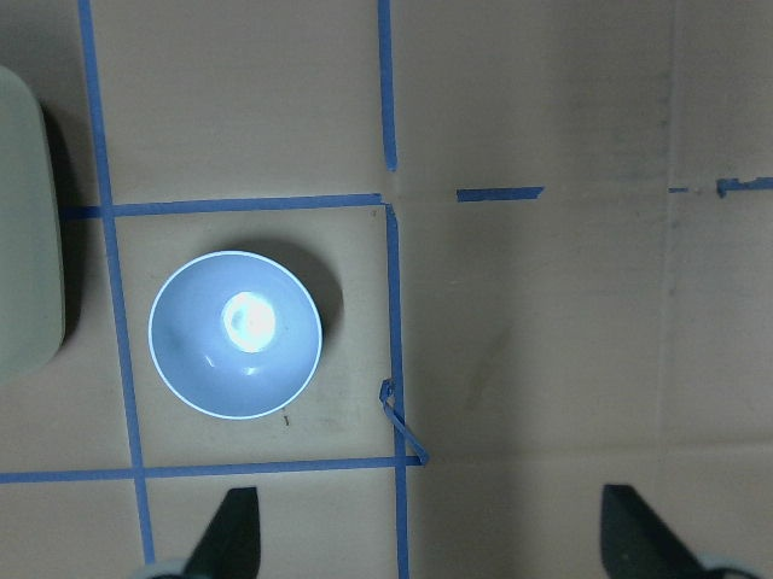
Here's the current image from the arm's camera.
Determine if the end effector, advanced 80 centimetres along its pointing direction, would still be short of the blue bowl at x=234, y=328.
no

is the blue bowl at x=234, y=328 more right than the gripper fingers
no

